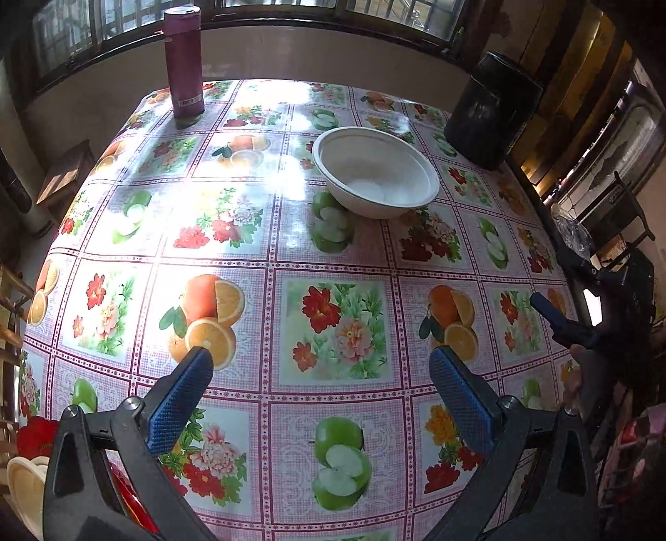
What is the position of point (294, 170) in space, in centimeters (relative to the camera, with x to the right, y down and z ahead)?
(-3.4, -13.3, 31.4)

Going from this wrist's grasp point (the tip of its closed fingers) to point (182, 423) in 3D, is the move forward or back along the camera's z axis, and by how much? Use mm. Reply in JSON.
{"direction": "back", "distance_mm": 59}

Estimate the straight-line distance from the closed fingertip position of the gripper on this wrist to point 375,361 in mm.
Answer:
105

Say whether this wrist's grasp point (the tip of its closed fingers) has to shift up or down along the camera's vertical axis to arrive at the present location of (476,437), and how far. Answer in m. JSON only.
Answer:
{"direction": "down", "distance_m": 0.020}

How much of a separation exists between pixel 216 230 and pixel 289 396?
7.09 inches

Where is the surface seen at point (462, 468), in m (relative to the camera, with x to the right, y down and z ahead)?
(0.137, 0.189, 0.165)

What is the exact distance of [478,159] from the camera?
0.410m

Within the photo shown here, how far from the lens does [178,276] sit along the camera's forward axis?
0.736 ft

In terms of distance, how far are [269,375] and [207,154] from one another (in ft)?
0.995

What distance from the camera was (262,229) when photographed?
10.37 inches

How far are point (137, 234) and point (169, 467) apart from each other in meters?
0.242

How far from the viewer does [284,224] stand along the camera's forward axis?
27.0 centimetres

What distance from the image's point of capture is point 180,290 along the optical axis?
0.218 meters

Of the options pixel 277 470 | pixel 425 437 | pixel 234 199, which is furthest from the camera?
pixel 234 199

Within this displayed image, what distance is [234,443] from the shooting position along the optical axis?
0.163m

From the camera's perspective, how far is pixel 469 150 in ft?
1.340

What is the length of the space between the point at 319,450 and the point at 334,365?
75 millimetres

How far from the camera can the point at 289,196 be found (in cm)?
29.1

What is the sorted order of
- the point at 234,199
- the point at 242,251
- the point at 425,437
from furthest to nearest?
1. the point at 234,199
2. the point at 242,251
3. the point at 425,437

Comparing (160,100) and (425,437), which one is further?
(160,100)

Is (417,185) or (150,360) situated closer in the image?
(150,360)

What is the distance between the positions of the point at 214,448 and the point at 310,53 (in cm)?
121.0

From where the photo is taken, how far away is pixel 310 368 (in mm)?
204

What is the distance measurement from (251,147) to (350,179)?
0.150 meters

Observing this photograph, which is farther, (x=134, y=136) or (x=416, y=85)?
(x=416, y=85)

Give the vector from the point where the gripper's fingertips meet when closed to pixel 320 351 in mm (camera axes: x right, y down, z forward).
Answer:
(1, 32, 82)

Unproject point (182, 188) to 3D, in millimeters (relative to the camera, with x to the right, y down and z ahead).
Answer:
(-173, -106, 277)
